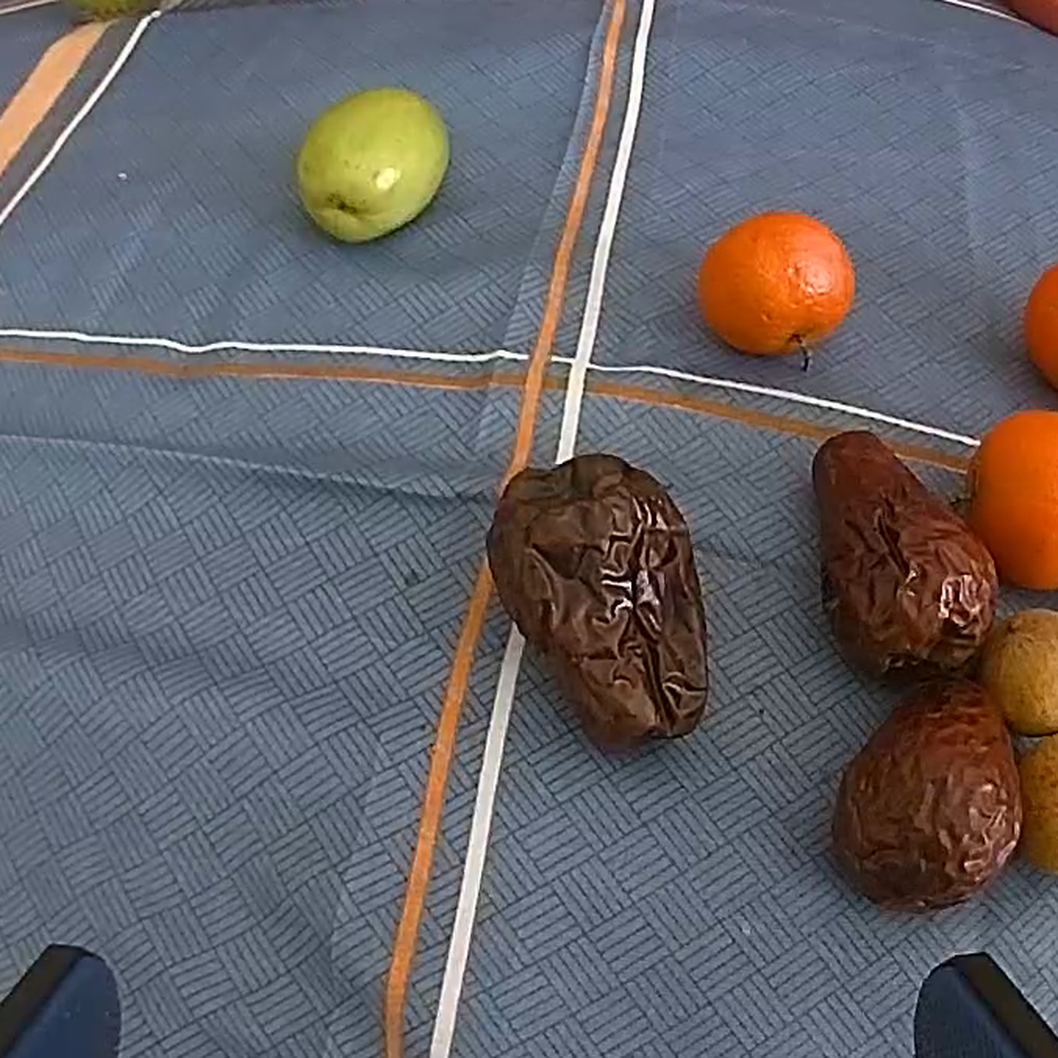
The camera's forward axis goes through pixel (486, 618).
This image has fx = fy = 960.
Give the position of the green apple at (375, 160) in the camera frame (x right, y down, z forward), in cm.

(-3.3, -12.9, 21.8)

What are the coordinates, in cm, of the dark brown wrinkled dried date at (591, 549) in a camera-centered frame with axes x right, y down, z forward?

(1.5, -2.1, 16.7)

